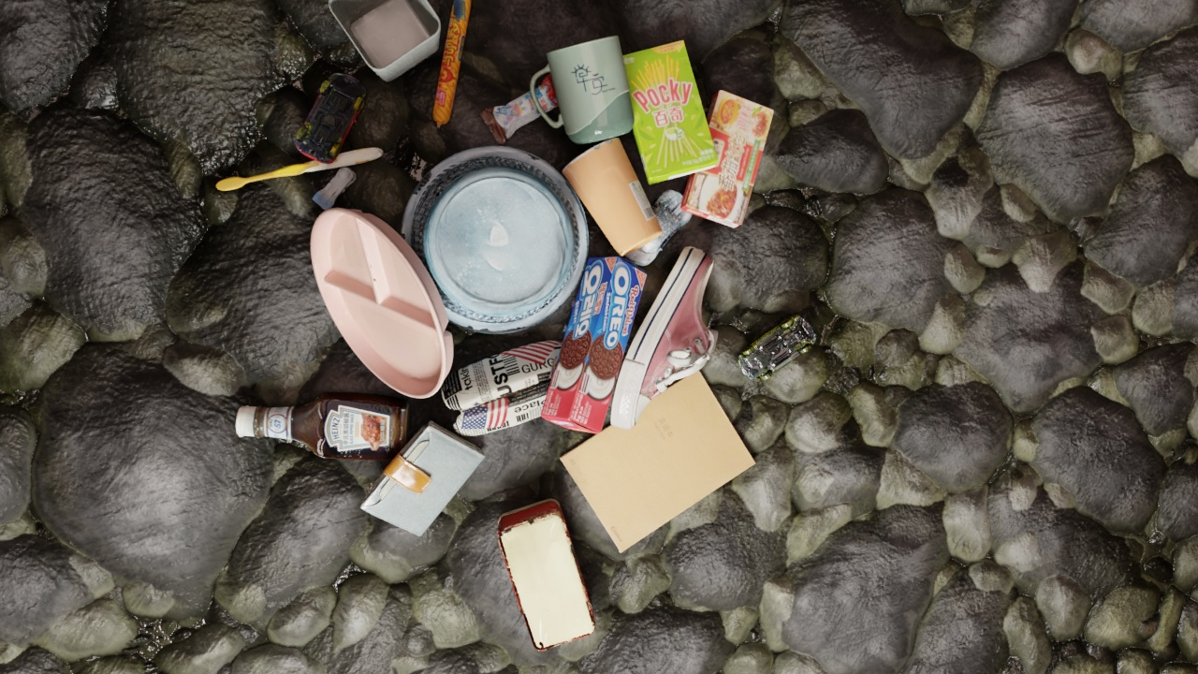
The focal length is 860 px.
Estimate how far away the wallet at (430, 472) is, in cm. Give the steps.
Edges: (457, 435), (387, 523)
Actual size ≈ 13.4 cm
Size in the image = √((457 - 387)² + (523 - 435)²) = 112 px
Depth = focal length · actual size / size in the image = 860 · 13.4 / 112 = 102.9 cm
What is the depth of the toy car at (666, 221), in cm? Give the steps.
Edges: (682, 195), (626, 257)
Actual size ≈ 10.3 cm
Size in the image = √((682 - 626)² + (257 - 195)²) = 84 px
Depth = focal length · actual size / size in the image = 860 · 10.3 / 84 = 105.5 cm
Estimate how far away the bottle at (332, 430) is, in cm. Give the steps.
Edges: (234, 422), (407, 426)
Actual size ≈ 20.6 cm
Size in the image = √((407 - 234)² + (426 - 422)²) = 173 px
Depth = focal length · actual size / size in the image = 860 · 20.6 / 173 = 102.4 cm
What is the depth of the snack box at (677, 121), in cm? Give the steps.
Edges: (649, 48), (687, 176)
Actual size ≈ 15.8 cm
Size in the image = √((687 - 649)² + (176 - 48)²) = 134 px
Depth = focal length · actual size / size in the image = 860 · 15.8 / 134 = 101.4 cm
